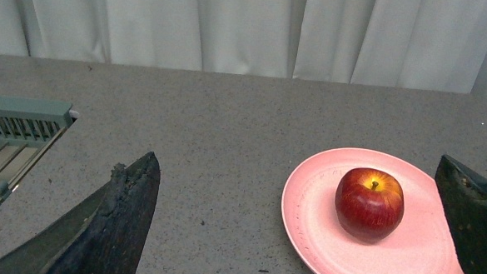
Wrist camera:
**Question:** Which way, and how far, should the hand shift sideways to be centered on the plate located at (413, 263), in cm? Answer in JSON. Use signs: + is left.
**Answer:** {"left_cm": -15.8}

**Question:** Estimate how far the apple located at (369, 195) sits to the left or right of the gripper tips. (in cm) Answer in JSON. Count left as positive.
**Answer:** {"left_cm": -10.5}

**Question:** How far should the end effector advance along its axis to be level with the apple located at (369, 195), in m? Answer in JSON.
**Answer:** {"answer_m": 0.185}

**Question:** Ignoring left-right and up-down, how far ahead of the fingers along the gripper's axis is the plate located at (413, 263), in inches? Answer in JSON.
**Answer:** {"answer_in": 6.0}

